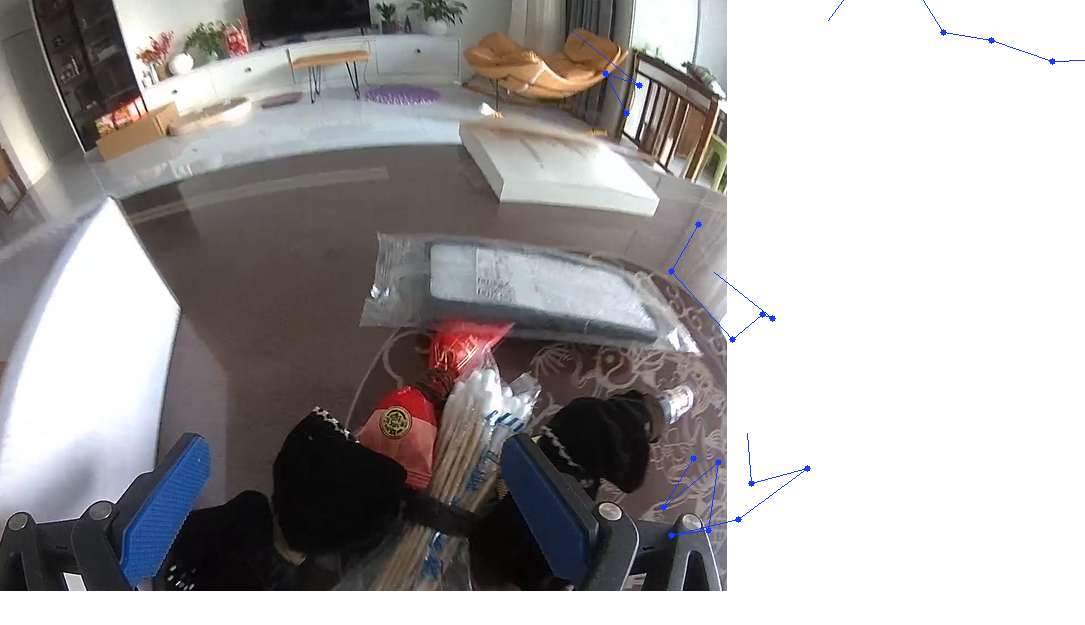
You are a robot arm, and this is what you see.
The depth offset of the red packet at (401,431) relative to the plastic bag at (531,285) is -5 cm.
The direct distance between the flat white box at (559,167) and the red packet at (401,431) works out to 30 cm.
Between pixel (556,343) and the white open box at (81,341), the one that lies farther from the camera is pixel (556,343).
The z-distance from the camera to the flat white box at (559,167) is 29 cm.
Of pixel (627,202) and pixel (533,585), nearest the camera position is pixel (533,585).
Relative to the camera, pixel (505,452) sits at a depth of 10 cm.
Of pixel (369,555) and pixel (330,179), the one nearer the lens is pixel (369,555).
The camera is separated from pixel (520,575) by 9 cm.
